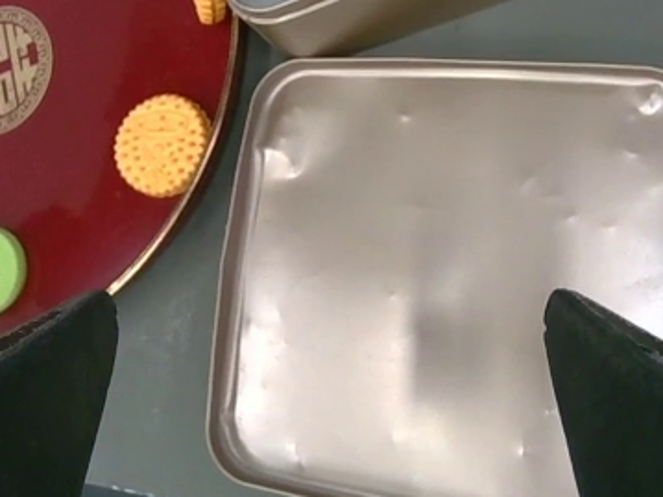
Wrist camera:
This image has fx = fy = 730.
For point (159, 230) versus point (532, 351), the deeper object is point (159, 230).
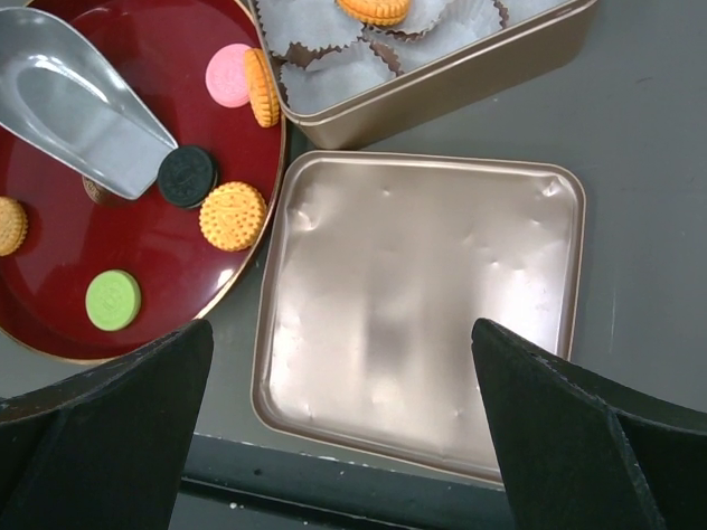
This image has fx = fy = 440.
For point (588, 145) versus point (204, 240), the deeper object is point (204, 240).
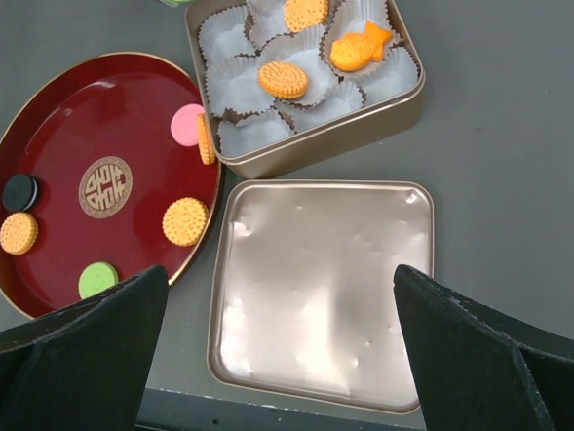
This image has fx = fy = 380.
For point (356, 379) versus point (299, 36), the deeper object is point (299, 36).
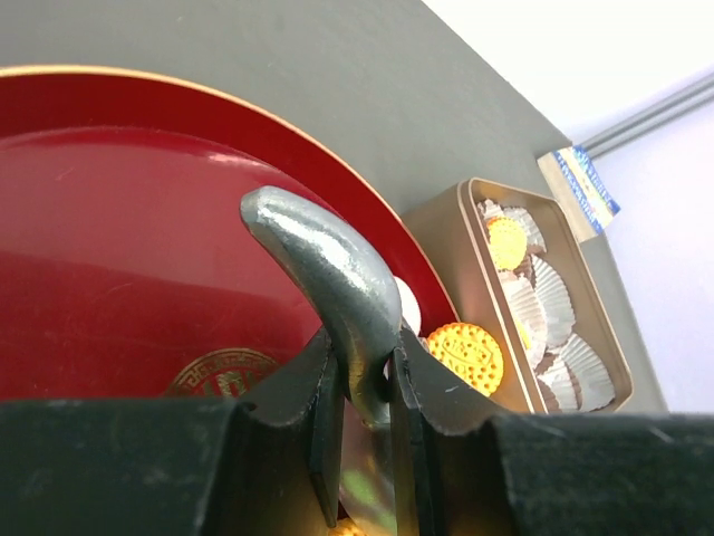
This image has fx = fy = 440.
For point (597, 65) versus point (295, 170), the deeper object is point (597, 65).
